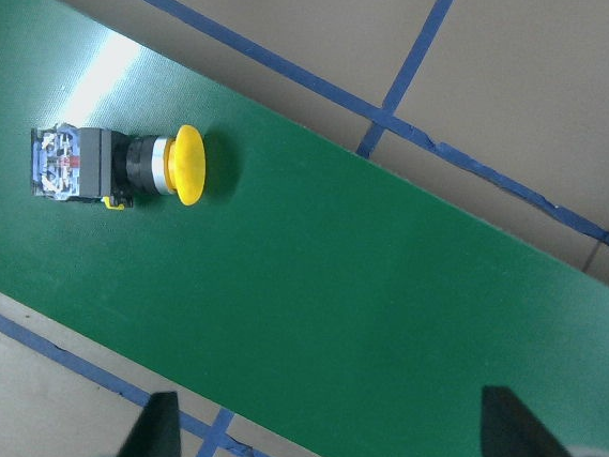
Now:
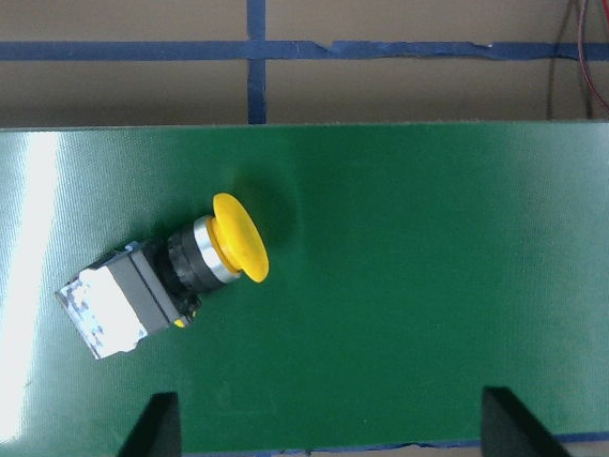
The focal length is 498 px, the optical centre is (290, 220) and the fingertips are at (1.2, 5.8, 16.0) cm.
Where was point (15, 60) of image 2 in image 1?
[206, 33]
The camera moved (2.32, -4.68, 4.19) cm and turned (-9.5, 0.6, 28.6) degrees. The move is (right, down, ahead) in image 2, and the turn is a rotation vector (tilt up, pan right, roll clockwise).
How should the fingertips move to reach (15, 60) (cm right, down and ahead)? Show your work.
In image 1: (206, 33)
Lens distortion: small
Without the rotation = (206, 33) rotated by (9.5, -0.6, -28.6) degrees = (88, 6)
Disparity in x = 88 - 15 = 73 px
Pixels from centre = 88 - 290 = -202 px
Depth = (focal length · move right - pixels from centre · move ahead) / disparity = (498 · 2.32 - (-202) · 4.19) / 73 = (1155.36 - (-846.38)) / 73 = 2001.74 / 73 = 27.4 cm
Right of the camera = (x - centre x) · depth / focal length = (15 - 290) · 27.4 / 498 = -15.1 cm
Down from the camera = (y - centre y) · depth / focal length = (60 - 220) · 27.4 / 498 = -8.8 cm
Offset = (right, down, depth) - fingertips = (-15.1, -8.8, 27.4) - (1.2, 5.8, 16.0) = (-16.3, -14.6, 11.4) cm
Would the fingertips close on that exact spot? no
